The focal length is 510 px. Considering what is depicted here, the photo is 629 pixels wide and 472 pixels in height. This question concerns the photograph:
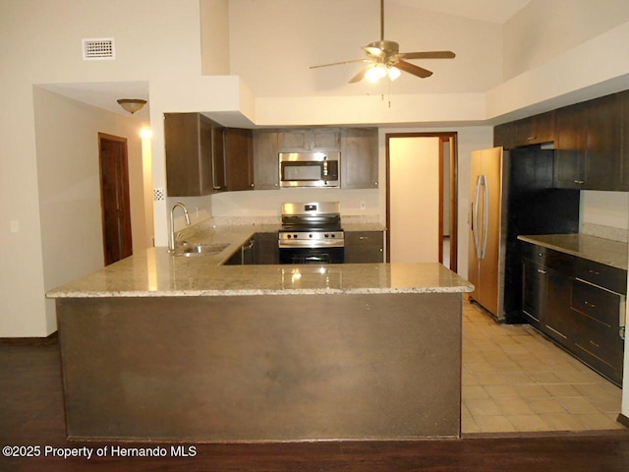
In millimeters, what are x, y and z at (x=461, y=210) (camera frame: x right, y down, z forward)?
(1843, -314, 6367)

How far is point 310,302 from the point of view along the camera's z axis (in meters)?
2.77

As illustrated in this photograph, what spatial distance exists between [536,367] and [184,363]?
2741 millimetres

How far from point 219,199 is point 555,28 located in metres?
4.15

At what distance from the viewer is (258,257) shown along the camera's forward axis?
589 cm

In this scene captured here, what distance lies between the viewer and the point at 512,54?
5.80 meters

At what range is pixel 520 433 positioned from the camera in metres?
2.97

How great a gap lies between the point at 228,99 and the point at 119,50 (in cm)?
94

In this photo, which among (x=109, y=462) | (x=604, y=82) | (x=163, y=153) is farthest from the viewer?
(x=163, y=153)

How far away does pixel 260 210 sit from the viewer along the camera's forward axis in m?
6.51

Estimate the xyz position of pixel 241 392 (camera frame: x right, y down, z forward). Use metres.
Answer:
(-0.41, 0.88, 2.84)

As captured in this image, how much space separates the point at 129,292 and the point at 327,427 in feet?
4.36

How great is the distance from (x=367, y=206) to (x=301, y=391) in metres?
3.93

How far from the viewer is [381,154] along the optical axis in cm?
638

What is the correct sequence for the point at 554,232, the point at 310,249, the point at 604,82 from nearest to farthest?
the point at 604,82 < the point at 554,232 < the point at 310,249

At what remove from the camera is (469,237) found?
588 cm

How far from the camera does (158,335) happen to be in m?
2.82

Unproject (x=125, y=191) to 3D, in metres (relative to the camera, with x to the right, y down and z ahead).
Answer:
(-2.46, -0.58, 6.59)

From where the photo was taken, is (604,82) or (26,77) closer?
(604,82)

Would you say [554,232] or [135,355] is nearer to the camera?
[135,355]

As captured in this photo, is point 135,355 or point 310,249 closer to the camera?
point 135,355

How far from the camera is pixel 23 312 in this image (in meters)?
4.54

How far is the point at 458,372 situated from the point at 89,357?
2.06 metres
